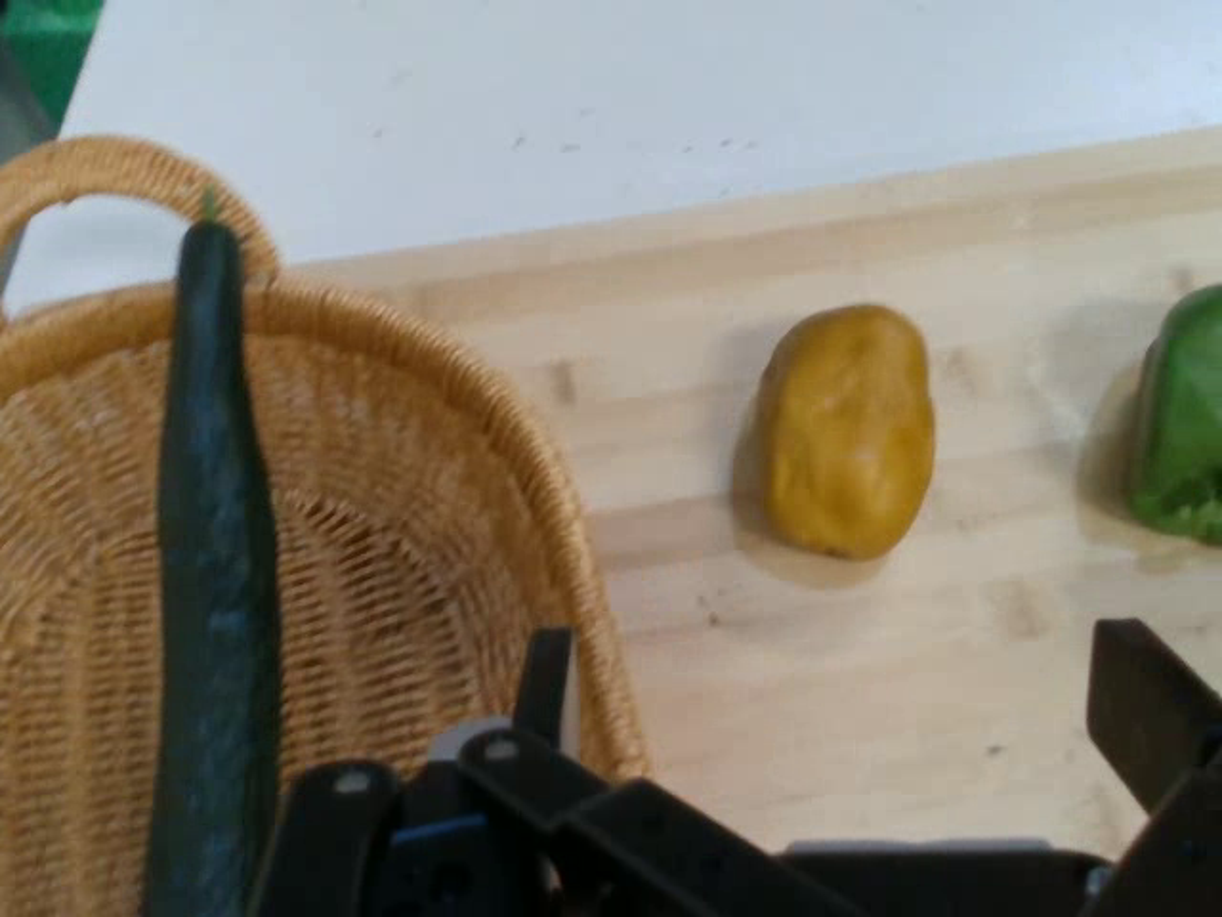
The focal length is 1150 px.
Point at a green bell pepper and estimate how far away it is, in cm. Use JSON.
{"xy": [1184, 428], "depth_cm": 37.9}
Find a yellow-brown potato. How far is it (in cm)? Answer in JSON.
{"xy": [848, 432], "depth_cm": 37.8}
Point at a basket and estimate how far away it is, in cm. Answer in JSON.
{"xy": [421, 554], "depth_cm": 41.2}
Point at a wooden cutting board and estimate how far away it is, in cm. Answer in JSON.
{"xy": [993, 232], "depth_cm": 48.6}
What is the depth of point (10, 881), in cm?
36.5
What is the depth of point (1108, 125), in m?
0.54
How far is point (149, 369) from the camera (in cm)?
41.3
